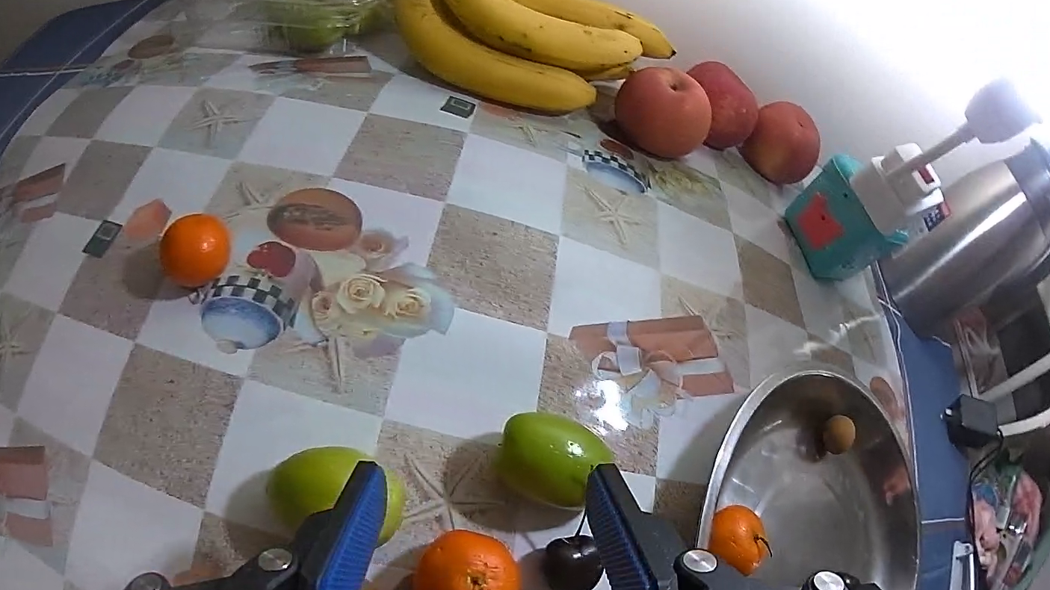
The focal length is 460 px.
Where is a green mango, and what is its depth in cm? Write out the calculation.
Location: (546, 459)
Edges: (531, 498), (570, 420)
Span in pixels = √((570 − 531)² + (498 − 420)²) = 87 px
Real span ≈ 3.4 cm
Depth = focal length × real span ÷ span in pixels = 460 × 3.4 ÷ 87 = 18.0 cm
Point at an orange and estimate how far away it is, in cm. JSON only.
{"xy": [467, 577], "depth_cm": 14.2}
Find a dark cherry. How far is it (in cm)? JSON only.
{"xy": [571, 564], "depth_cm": 16.3}
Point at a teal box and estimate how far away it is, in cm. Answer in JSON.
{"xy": [837, 237], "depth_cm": 26.8}
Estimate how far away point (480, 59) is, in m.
0.265
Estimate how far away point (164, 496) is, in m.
0.154
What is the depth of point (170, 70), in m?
0.247
